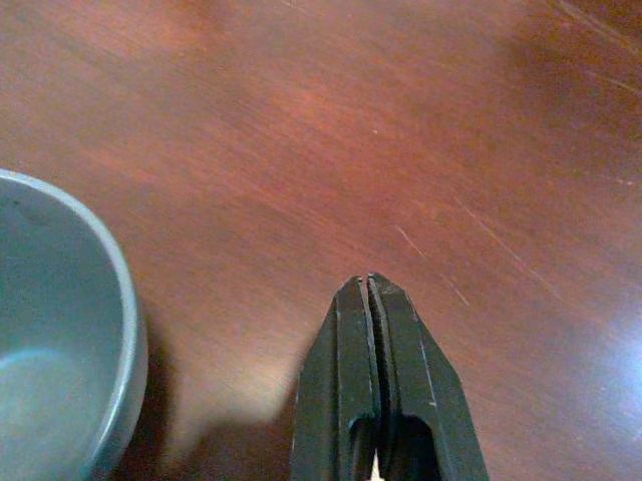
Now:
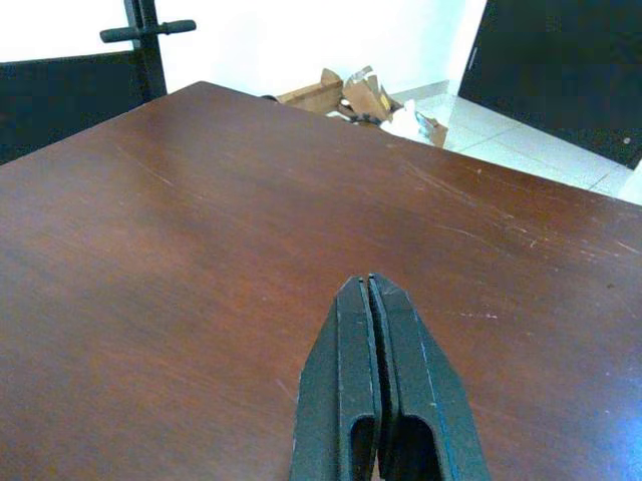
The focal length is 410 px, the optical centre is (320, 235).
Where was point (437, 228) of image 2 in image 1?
[588, 74]
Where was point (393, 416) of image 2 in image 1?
on the gripper
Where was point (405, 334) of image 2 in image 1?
on the gripper
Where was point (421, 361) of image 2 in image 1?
on the gripper
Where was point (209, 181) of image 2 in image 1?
out of view
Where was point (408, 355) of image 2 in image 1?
on the gripper
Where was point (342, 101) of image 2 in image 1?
out of view
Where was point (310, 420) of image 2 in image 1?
on the gripper
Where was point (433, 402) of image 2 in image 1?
on the gripper
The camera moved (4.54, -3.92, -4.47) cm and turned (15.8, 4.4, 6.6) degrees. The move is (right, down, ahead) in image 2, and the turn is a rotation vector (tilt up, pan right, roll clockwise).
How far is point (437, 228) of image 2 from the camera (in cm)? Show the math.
Same point in image 1: (588, 74)
Lens distortion: small
Without the rotation = (588, 74) rotated by (-15.8, -4.4, -6.6) degrees = (517, 174)
Disparity in x = 517 − 437 = 80 px
Pixels from centre = 517 − 320 = 197 px
Depth = (focal length × move right − pixels from centre × move ahead) / disparity = (410 × 4.54 − 197 × (-4.47)) / 80 = (1861.4 − (-880.59)) / 80 = 2741.99 / 80 = 34.3 cm
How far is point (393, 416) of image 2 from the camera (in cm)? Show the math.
Same point in image 1: it moves with the camera, so can't triangulate
Depth ≈ 6.8 cm
